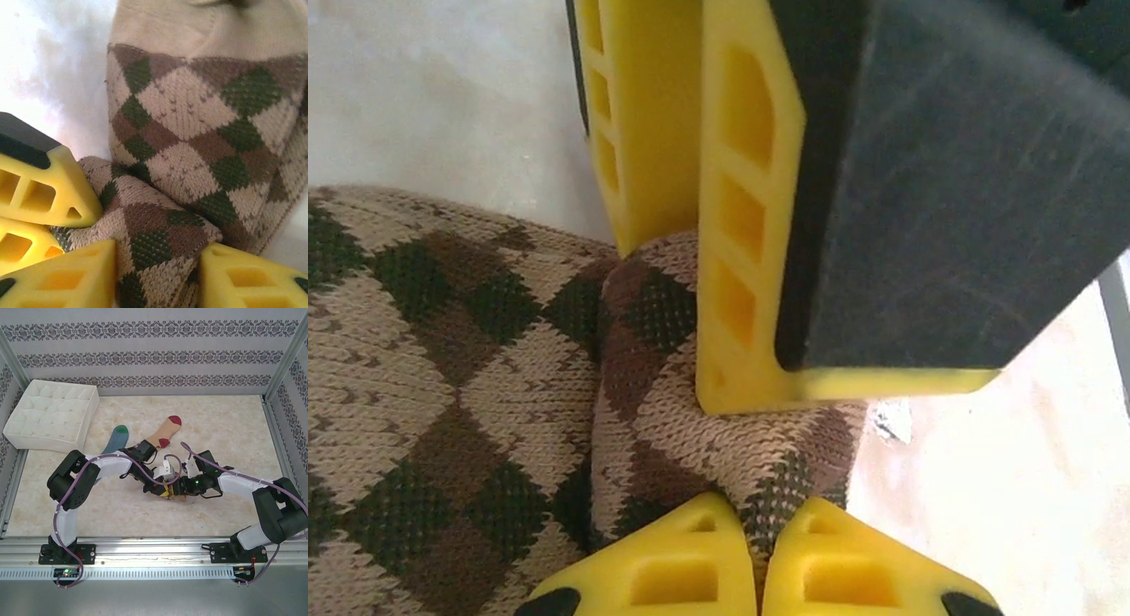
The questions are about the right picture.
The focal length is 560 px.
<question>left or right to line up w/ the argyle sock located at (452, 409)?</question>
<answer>Left</answer>
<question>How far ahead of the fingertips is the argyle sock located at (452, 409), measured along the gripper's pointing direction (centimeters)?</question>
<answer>About 0.9 cm</answer>
